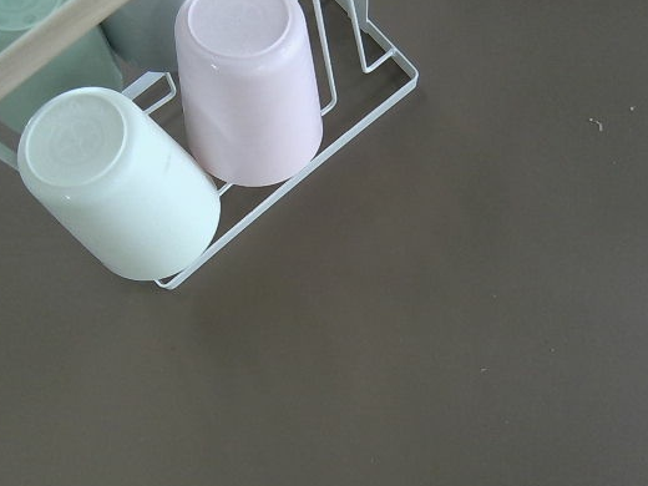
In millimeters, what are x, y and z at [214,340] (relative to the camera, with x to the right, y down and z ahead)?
(-72, 65, 381)

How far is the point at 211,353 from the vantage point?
1.244 ft

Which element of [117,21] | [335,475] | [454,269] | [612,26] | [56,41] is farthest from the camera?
[612,26]

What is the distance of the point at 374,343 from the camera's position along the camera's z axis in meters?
0.38

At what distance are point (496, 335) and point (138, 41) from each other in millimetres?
276

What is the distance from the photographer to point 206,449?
36.6 centimetres

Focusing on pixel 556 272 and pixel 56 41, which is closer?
pixel 56 41

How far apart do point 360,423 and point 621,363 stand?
17.0 cm

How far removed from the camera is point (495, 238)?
1.270ft

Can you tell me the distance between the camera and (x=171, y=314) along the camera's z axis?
0.39m

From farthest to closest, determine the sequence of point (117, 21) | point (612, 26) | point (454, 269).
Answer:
point (612, 26), point (454, 269), point (117, 21)

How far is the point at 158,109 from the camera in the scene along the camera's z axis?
41.7cm

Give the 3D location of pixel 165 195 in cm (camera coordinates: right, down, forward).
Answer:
(-7.2, -2.2, 26.2)

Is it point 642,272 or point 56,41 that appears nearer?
point 56,41

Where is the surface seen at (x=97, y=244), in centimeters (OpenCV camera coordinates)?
(-10.4, 0.1, 26.5)

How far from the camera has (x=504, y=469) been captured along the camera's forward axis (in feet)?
1.17

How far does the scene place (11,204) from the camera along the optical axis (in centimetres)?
40.7

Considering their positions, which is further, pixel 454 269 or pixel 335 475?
pixel 454 269

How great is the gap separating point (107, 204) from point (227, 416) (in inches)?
7.26

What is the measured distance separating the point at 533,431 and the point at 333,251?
0.561 ft

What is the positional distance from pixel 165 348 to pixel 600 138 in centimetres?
32.6

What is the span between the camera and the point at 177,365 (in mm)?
378

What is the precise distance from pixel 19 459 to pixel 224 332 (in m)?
0.15
